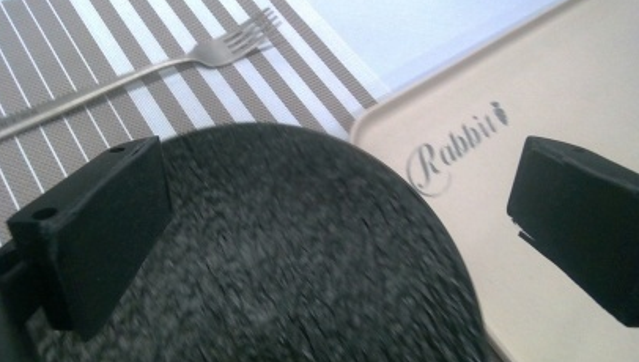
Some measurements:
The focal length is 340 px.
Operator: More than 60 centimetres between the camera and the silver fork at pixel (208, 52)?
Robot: nope
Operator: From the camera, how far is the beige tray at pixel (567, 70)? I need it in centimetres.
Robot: Its depth is about 27.1 centimetres.
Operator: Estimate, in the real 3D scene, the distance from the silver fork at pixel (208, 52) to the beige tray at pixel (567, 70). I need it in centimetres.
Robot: That's roughly 27.6 centimetres.
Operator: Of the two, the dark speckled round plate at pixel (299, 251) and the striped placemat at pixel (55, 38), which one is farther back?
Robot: Probably the striped placemat.
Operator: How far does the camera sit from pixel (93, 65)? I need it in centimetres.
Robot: Its depth is about 21.5 centimetres.
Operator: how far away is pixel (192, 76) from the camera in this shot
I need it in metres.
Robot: 0.222 metres, roughly.
